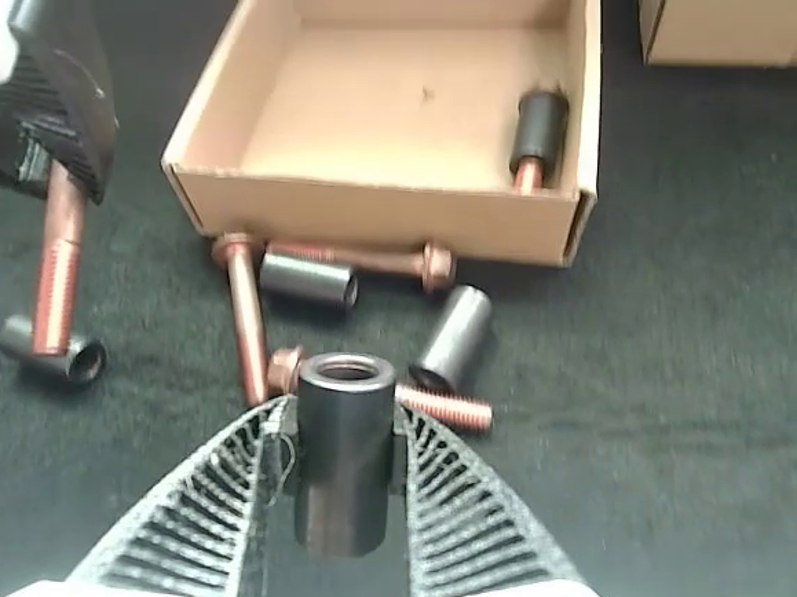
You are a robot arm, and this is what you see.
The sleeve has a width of 17mm.
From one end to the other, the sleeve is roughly 40mm.
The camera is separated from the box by 223mm.
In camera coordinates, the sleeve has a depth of 117mm.
